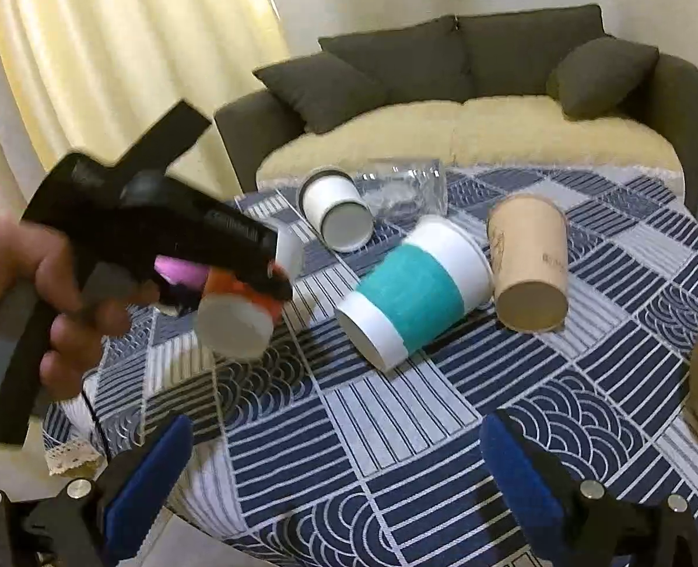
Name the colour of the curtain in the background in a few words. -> Pale yellow.
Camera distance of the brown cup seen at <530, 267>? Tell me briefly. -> Estimated at 8.0 in.
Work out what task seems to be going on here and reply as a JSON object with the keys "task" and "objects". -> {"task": "handling cups on a table with a hand-held gripper", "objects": ["cups"]}
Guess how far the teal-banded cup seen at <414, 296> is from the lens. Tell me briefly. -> The teal-banded cup seen at <414, 296> sits about 8.3 in away.
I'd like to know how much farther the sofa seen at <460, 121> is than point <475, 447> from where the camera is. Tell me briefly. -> About 27.0 in further away.
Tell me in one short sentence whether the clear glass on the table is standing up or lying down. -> The clear glass is lying on its side.
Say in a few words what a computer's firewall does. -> Filters network traffic.
